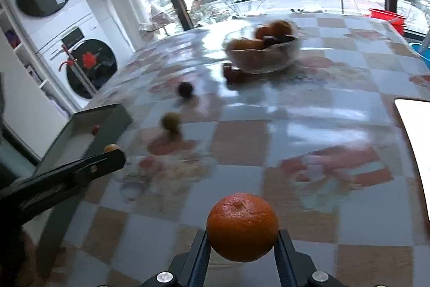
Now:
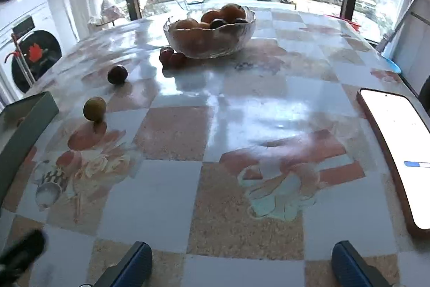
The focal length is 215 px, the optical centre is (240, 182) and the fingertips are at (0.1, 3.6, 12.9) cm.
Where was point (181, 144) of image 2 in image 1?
[246, 152]
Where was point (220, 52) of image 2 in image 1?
[273, 68]
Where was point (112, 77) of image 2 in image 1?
[181, 92]
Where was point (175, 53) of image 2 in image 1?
[234, 69]
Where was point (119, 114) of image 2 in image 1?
[192, 125]
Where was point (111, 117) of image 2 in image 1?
[185, 128]
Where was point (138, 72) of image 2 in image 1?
[202, 85]
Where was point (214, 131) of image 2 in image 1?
[271, 141]
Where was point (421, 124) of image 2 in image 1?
out of view
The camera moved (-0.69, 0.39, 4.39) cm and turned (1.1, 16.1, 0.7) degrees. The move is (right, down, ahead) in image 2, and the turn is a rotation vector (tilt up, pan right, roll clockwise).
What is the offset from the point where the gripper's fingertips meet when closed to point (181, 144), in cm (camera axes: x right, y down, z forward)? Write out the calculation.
Match in image 1: (246, 152)
Lens distortion: small
Without the rotation = (246, 152) rotated by (-1.1, -16.1, -0.7) degrees = (184, 156)
Disparity in y = 156 - 144 = 12 px
Pixels from centre = 156 - 182 = -26 px
Depth = (focal length · move down - pixels from centre · move ahead) / disparity = (215 · 0.39 - (-26) · 4.39) / 12 = (83.85 - (-114.14)) / 12 = 197.99 / 12 = 16.5 cm
Right of the camera ≈ -4.7 cm
Down from the camera ≈ -3.0 cm
Offset = (right, down, depth) - fingertips = (-4.7, -3.0, 16.5) - (0.1, 3.6, 12.9) = (-4.8, -6.6, 3.6) cm
Is that point where the fingertips would close? no
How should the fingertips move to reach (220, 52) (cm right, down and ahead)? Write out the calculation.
Match in image 1: (273, 68)
Lens distortion: too large to triangulate
Depth ≈ 22.5 cm
Right of the camera ≈ -2.5 cm
Down from the camera ≈ -15.7 cm
Offset = (right, down, depth) - fingertips = (-2.5, -15.7, 22.5) - (0.1, 3.6, 12.9) = (-2.6, -19.3, 9.6) cm
Is that point where the fingertips would close? no
